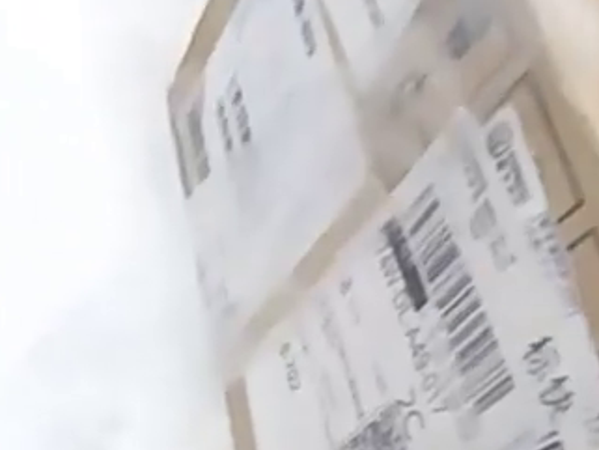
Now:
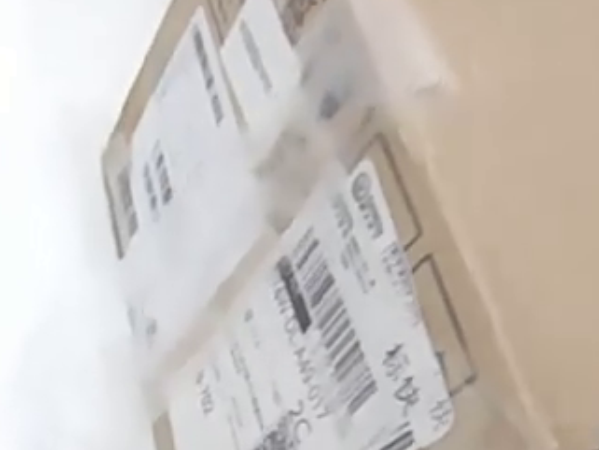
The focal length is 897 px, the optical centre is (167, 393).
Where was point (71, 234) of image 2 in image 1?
[124, 170]
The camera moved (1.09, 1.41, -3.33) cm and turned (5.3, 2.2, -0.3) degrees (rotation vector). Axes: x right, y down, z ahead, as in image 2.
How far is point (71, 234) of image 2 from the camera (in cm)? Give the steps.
Match in image 1: (124, 170)
Lens distortion: small
Without the rotation = (124, 170) rotated by (-5.3, -2.2, 0.3) degrees = (91, 256)
Shift in y = 256 - 234 = 22 px
Pixels from centre = 256 - 393 = -137 px
Depth = (focal length × move down - pixels from centre × move ahead) / shift = (897 × 1.41 - (-137) × (-3.33)) / 22 = (1264.77 - 456.21) / 22 = 808.56 / 22 = 36.8 cm
